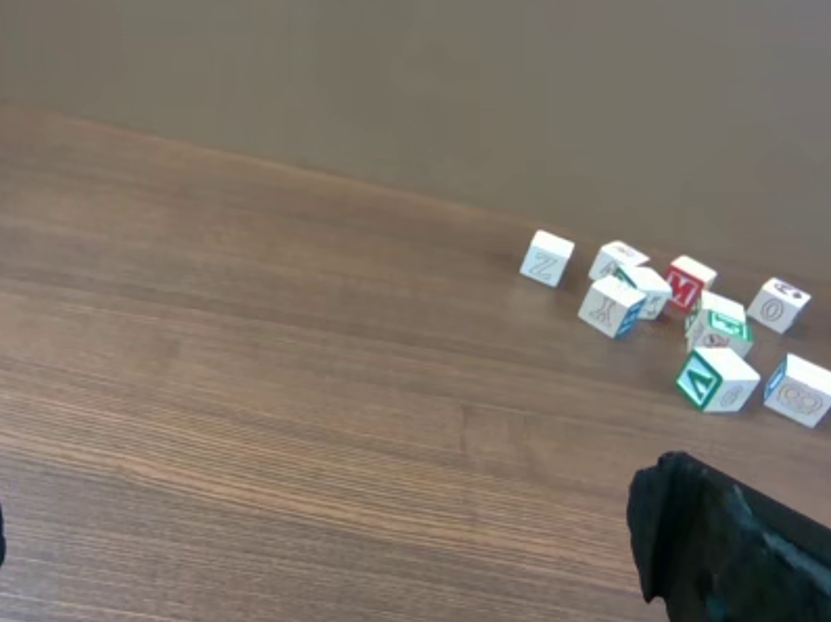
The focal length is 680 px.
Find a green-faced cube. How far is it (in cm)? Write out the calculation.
Position in the image: (717, 380)
Edges: (694, 404), (737, 356)
Size in pixels = sqrt((737 - 694)**2 + (404 - 356)**2) = 64 px
Real size ~ 4.1 cm
Depth = focal length * real size / size in pixels = 680 * 4.1 / 64 = 43.6 cm
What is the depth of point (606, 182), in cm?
62.1
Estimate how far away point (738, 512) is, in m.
0.08
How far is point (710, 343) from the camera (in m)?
0.47
